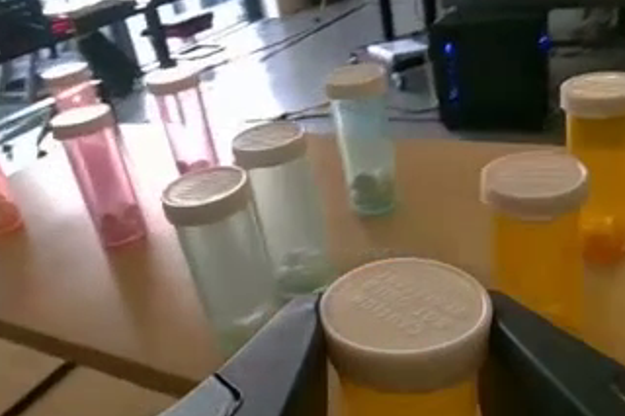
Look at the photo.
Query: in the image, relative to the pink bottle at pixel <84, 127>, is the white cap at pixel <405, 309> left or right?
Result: right
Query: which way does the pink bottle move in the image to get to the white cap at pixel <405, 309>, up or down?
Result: down
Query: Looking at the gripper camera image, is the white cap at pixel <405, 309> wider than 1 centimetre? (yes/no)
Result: yes
